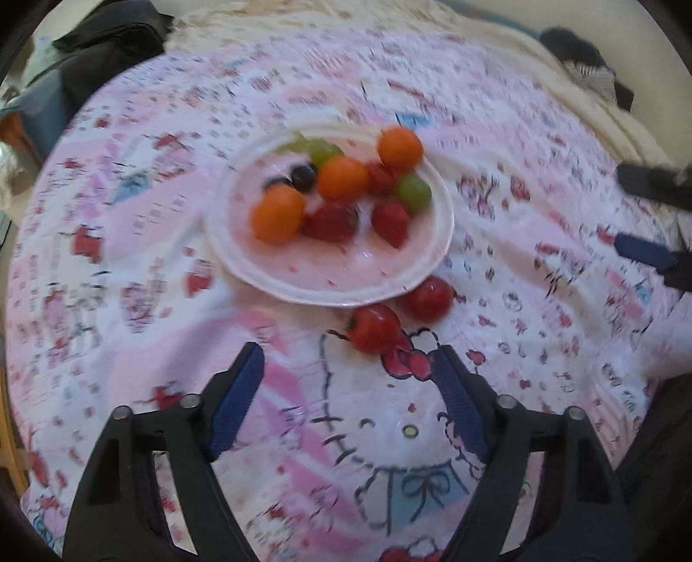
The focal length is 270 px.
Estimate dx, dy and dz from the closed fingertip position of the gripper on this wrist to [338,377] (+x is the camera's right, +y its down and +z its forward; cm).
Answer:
(-0.5, 2.6, 2.4)

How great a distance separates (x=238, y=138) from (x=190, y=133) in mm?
69

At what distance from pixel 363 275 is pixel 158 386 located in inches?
6.19

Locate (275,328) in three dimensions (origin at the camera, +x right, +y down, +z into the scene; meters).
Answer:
(-0.046, 0.033, 0.164)

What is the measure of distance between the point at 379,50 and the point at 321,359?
56.5 cm

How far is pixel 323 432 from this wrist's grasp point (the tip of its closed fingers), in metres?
0.056

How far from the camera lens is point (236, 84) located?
305 mm

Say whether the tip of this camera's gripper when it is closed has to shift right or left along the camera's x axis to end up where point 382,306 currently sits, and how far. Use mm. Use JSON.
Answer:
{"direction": "right", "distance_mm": 21}

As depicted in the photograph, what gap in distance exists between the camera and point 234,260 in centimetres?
16.1

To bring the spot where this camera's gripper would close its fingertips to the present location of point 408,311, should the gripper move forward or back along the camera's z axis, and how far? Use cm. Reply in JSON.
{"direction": "forward", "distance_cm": 4.8}

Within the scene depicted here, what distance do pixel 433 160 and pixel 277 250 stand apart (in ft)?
0.574

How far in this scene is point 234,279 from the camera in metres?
0.166

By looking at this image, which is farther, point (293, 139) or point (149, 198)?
point (293, 139)

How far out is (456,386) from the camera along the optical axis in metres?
0.086

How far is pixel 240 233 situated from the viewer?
189 millimetres

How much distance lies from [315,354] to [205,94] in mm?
394

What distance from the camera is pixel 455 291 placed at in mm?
189

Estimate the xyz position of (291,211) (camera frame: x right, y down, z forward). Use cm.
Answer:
(-3.9, -4.5, 17.8)

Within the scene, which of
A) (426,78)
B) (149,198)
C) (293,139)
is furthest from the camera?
(426,78)

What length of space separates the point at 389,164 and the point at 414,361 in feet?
0.520

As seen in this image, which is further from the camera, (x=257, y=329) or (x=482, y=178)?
(x=482, y=178)

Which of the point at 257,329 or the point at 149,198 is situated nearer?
the point at 257,329

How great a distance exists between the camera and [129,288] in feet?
0.528

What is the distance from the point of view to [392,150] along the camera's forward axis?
0.666 ft

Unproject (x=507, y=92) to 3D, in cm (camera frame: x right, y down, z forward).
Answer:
(33.6, -38.9, 38.2)

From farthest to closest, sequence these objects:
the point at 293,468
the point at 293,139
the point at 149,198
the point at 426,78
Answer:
the point at 426,78, the point at 293,139, the point at 149,198, the point at 293,468

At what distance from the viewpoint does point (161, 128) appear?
9.46 inches
